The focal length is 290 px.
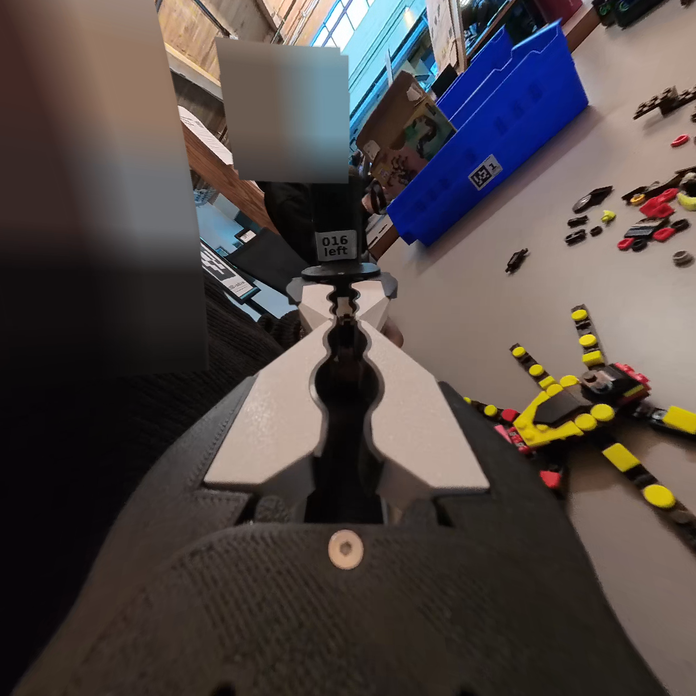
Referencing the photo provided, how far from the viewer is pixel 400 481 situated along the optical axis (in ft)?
0.224

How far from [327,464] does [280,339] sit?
18.4cm

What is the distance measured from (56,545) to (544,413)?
247 mm

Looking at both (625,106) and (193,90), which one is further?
(193,90)

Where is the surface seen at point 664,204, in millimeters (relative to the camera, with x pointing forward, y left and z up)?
(194, -210, 95)

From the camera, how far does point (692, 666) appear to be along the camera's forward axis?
0.299 feet

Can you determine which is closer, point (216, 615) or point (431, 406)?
point (216, 615)

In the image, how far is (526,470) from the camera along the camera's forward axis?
2.65 inches

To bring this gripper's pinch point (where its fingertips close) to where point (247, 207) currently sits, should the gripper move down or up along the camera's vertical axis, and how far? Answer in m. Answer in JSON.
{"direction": "up", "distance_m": 0.842}

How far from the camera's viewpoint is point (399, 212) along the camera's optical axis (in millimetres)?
489

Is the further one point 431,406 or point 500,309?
point 500,309

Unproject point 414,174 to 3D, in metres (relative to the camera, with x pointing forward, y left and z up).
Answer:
(0.533, -0.122, 0.318)

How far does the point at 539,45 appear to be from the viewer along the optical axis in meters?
0.410

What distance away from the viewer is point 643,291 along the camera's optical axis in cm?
17.6

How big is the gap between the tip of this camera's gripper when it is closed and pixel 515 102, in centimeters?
44.4

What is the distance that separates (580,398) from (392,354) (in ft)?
0.368

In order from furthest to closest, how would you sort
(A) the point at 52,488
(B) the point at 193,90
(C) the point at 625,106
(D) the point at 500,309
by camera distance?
(B) the point at 193,90 → (C) the point at 625,106 → (D) the point at 500,309 → (A) the point at 52,488

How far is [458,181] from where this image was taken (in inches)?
17.82

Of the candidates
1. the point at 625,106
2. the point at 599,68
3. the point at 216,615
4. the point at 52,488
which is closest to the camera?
the point at 216,615

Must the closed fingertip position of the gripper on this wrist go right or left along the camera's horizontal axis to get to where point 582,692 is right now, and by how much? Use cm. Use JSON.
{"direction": "right", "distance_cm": 3.0}

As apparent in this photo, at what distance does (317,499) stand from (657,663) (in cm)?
17.6

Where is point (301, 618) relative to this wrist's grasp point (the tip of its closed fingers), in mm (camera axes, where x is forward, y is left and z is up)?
(-110, 7, -54)

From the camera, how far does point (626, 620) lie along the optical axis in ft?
0.348

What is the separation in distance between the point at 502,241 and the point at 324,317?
0.275 metres

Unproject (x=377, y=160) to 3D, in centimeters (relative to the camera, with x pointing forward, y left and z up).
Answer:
(53.5, -5.3, 34.4)

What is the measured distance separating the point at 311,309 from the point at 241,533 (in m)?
0.150

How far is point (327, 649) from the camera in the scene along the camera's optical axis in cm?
4.0
